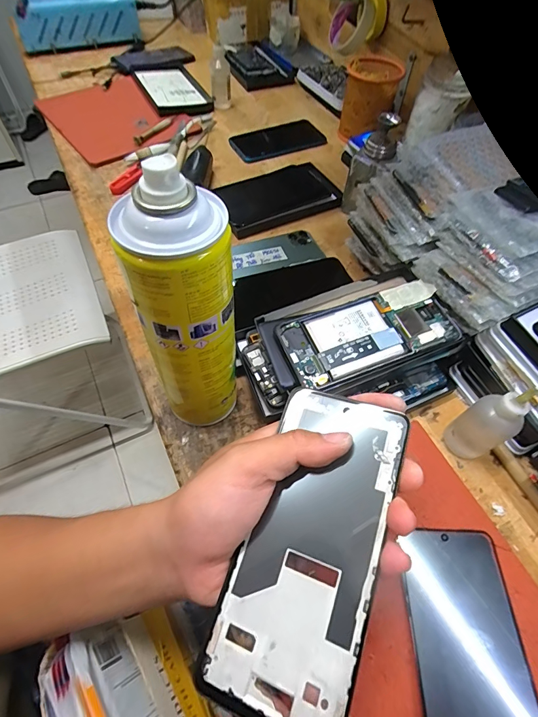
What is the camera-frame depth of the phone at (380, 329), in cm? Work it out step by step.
Edge pixels: (278, 381), (455, 322)
Actual span across the line of sight ≈ 16.6 cm
Span in the image = √((455 − 278)² + (381 − 322)²) = 187 px
Focal length ≈ 370 px
Depth = focal length × actual span ÷ span in the image = 370 × 16.6 ÷ 187 = 32.8 cm
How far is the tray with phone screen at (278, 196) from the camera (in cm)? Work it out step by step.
Edge pixels: (230, 223), (339, 188)
Actual span across the line of sight ≈ 16.4 cm
Span in the image = √((339 − 230)² + (223 − 188)²) = 114 px
Depth = focal length × actual span ÷ span in the image = 370 × 16.4 ÷ 114 = 53.2 cm
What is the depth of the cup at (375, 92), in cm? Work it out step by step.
Edge pixels: (369, 54), (357, 135)
Actual span across the line of sight ≈ 13.1 cm
Span in the image = √((369 − 357)² + (135 − 54)²) = 82 px
Depth = focal length × actual span ÷ span in the image = 370 × 13.1 ÷ 82 = 59.1 cm
